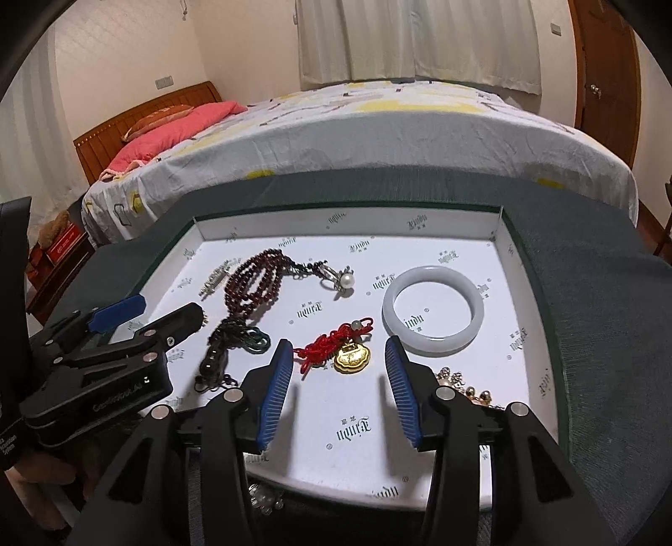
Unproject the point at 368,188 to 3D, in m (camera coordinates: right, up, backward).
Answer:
(0.041, 0.130, -0.343)

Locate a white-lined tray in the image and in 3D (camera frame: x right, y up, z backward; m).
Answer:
(357, 441), at (0.010, -0.084, -0.116)

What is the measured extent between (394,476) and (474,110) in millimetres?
525

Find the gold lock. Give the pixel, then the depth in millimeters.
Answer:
[353,357], 146 millimeters

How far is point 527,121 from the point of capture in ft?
1.014

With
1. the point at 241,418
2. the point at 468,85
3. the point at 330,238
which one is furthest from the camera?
the point at 468,85

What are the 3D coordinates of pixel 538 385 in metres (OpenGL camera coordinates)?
(0.111, -0.058, -0.102)

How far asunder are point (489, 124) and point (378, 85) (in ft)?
3.958

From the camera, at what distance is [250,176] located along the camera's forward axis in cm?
49.1

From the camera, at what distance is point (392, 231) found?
22.2cm

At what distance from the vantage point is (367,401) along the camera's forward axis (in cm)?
13.1

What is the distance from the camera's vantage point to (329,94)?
92.1 cm

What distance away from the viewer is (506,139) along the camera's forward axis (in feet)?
1.025

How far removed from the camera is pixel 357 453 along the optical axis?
0.365ft

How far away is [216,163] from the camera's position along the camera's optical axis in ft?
1.655

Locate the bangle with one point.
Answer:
[433, 315]

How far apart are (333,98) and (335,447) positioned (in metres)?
0.993

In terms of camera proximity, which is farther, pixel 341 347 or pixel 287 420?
pixel 341 347

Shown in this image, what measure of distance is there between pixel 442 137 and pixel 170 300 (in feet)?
1.464

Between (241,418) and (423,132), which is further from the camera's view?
(423,132)
